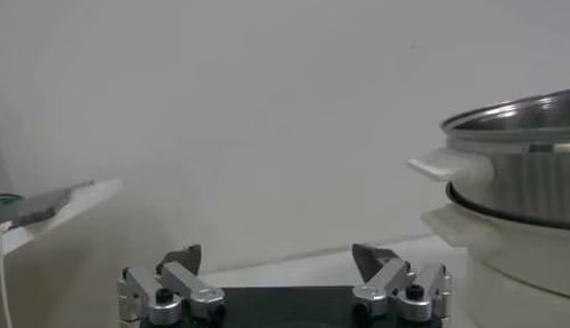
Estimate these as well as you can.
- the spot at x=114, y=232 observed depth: 27.2 in.
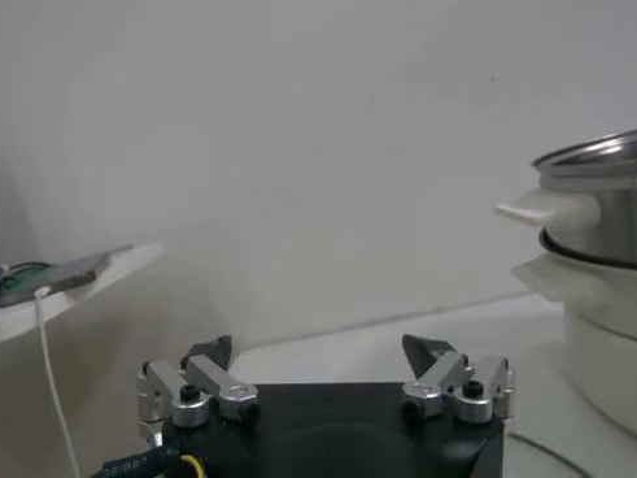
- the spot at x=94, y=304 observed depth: 28.1 in.
